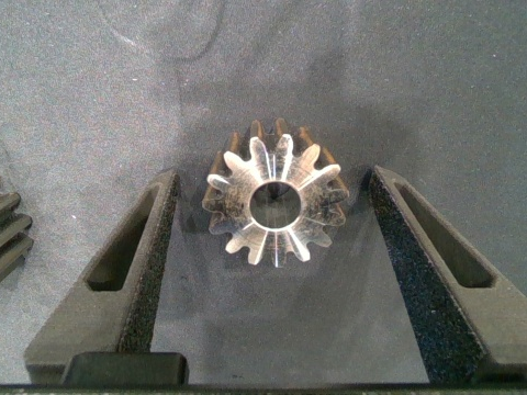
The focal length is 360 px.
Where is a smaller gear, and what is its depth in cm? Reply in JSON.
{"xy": [275, 204], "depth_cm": 11.5}
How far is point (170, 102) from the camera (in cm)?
11.7
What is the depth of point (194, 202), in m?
0.130
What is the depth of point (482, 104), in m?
0.112
